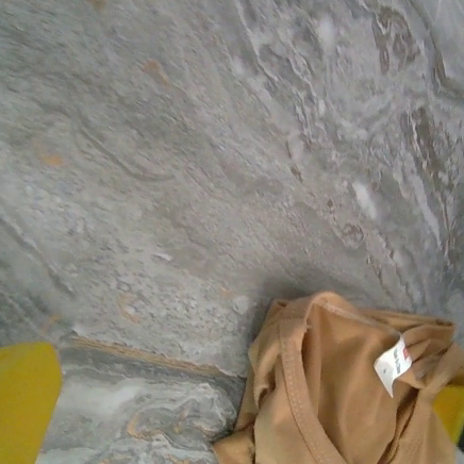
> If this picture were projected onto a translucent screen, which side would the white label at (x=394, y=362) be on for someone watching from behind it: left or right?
left
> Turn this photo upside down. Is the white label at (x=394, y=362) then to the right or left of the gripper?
left
